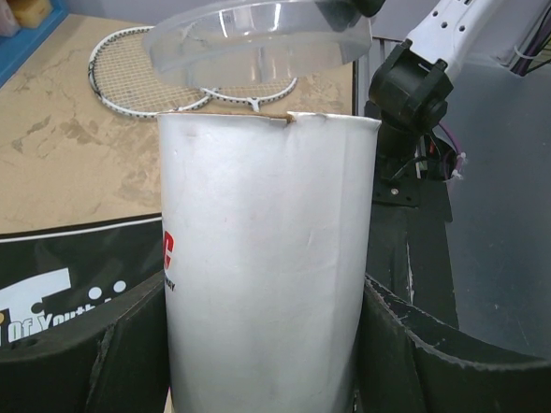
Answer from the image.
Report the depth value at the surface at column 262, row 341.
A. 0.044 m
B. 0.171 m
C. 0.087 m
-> C. 0.087 m
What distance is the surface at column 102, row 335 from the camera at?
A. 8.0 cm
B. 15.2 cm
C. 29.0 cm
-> A. 8.0 cm
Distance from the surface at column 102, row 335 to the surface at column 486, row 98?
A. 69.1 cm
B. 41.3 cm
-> A. 69.1 cm
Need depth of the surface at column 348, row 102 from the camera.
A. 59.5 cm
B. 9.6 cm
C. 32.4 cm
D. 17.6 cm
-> A. 59.5 cm
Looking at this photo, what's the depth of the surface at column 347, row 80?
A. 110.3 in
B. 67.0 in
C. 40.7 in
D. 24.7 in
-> D. 24.7 in
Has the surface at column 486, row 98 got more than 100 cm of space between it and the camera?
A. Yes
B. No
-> B. No
